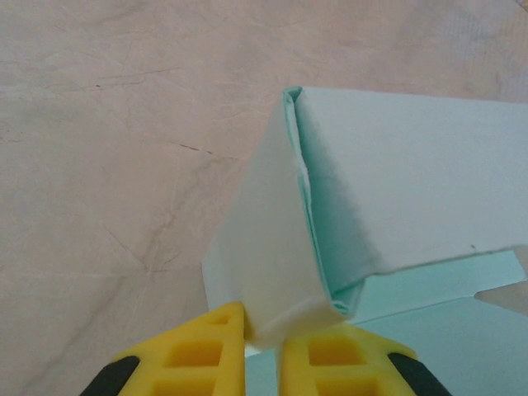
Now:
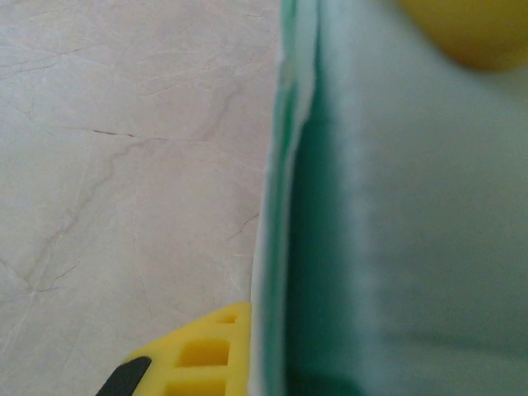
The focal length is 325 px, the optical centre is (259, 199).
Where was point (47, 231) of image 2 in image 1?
[153, 224]
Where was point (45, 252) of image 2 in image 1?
[154, 241]
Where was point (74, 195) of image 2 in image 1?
[171, 197]
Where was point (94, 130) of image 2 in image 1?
[180, 144]
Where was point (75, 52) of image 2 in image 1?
[158, 72]
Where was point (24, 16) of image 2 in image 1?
[113, 34]
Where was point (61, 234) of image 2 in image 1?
[164, 228]
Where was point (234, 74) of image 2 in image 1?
hidden
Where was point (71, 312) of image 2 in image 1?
[178, 290]
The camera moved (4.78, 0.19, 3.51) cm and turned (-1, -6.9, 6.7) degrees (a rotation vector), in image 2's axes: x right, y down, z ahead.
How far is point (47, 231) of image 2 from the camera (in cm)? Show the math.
In image 1: (153, 224)
Lens distortion: small
With the camera's turn undone = (153, 224) rotated by (1, 6.9, -6.7) degrees = (198, 227)
Shift in x = 198 - 47 = 151 px
Pixels from centre = 198 - 259 = -61 px
Depth = (focal length * move right - pixels from centre * move ahead) / shift = (325 * 4.78 - (-61) * 3.51) / 151 = (1553.5 - (-214.11)) / 151 = 1767.61 / 151 = 11.7 cm
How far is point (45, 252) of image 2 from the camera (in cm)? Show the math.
In image 1: (154, 241)
Lens distortion: small
With the camera's turn undone = (154, 241) rotated by (1, 6.9, -6.7) degrees = (201, 243)
Shift in x = 201 - 45 = 156 px
Pixels from centre = 201 - 259 = -58 px
Depth = (focal length * move right - pixels from centre * move ahead) / shift = (325 * 4.78 - (-58) * 3.51) / 156 = (1553.5 - (-203.58)) / 156 = 1757.08 / 156 = 11.3 cm
